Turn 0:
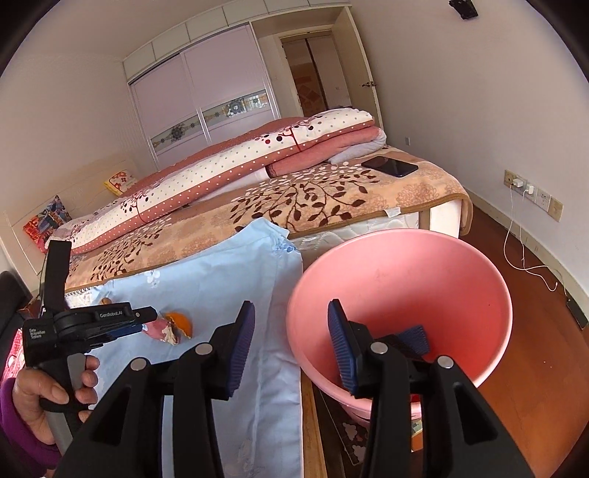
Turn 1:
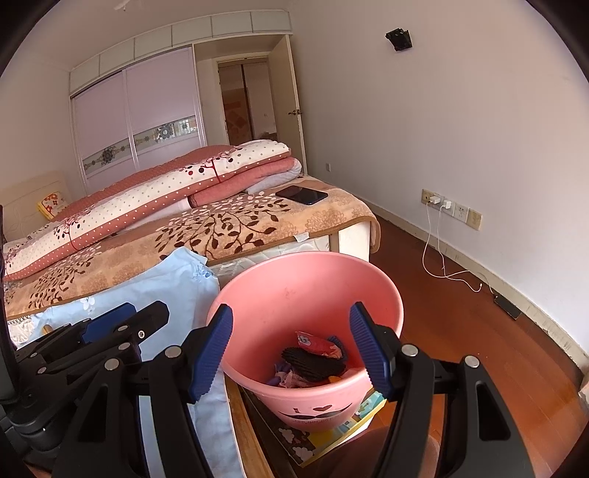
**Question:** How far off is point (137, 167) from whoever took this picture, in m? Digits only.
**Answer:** 2.083

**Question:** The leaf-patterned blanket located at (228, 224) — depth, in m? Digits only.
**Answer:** 0.524

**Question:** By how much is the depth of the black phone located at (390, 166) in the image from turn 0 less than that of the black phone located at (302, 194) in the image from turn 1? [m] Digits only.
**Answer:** 0.119

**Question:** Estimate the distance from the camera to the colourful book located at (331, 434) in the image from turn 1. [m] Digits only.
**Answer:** 0.278

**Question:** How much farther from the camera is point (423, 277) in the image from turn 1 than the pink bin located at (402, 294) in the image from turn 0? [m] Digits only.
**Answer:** 0.659

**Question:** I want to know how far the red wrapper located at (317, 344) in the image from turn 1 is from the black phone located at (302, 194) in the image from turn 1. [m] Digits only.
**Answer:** 0.395

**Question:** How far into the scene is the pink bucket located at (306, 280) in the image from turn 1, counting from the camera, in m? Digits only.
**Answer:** 0.353

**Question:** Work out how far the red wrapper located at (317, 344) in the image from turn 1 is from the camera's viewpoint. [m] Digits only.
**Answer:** 0.372

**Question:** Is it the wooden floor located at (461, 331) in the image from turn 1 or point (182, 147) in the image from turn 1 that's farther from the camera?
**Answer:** point (182, 147) in the image from turn 1

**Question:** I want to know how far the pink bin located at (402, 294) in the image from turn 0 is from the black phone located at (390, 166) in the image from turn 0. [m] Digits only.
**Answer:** 0.333

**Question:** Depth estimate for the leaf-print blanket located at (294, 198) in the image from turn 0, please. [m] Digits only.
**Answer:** 0.496

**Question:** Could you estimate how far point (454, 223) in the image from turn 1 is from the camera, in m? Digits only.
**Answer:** 0.973

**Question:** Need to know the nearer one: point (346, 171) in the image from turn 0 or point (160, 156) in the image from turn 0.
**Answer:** point (346, 171) in the image from turn 0

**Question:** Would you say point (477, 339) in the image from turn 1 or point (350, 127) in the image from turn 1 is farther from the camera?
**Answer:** point (350, 127) in the image from turn 1

